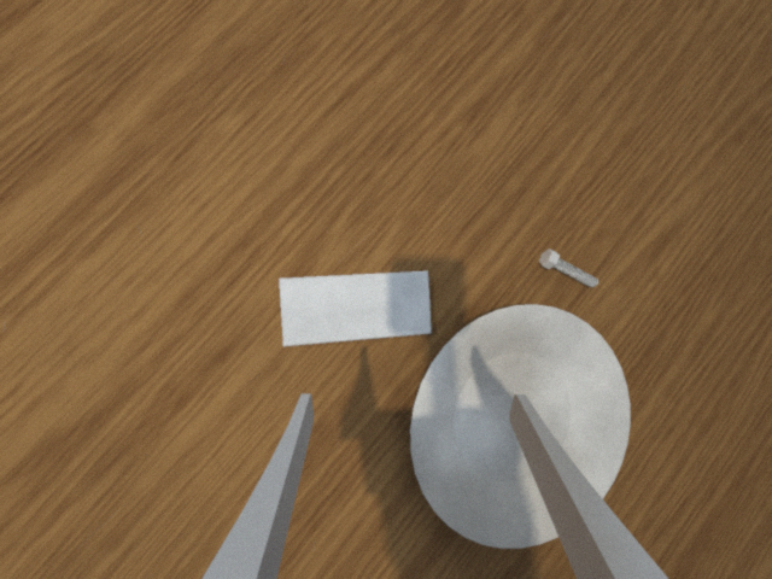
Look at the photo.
Operator: The gripper should point straight at the plate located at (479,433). How far must it move in each in-plane direction in m? Digits only. Positive means left and up.
Robot: (-0.060, -0.118)
Operator: The bolt is on the left or the right of the end effector?
Robot: right
Operator: How much left-right adjustment before the fingers are lined up with the box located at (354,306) in m? Digits only. Count left as positive.
Robot: 0.027
Operator: The box: still ahead of the fingertips after they advance 0.05 m in the direction they face?
Robot: yes
Operator: Could you estimate how far the bolt is from the camera in m? Digits only.
Robot: 0.240
